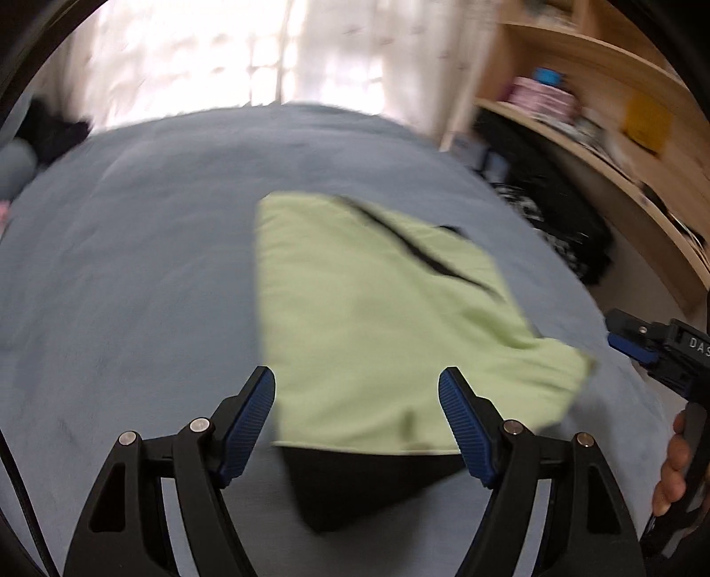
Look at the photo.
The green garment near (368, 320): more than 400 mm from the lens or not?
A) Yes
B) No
B) No
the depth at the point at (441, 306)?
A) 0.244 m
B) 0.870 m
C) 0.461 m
A) 0.244 m
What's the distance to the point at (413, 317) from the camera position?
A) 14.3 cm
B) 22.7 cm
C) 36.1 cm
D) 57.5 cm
B) 22.7 cm
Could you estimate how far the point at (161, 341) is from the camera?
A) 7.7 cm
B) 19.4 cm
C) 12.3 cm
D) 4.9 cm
B) 19.4 cm
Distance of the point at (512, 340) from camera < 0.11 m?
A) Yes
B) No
B) No
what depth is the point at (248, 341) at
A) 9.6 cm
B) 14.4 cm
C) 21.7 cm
C) 21.7 cm
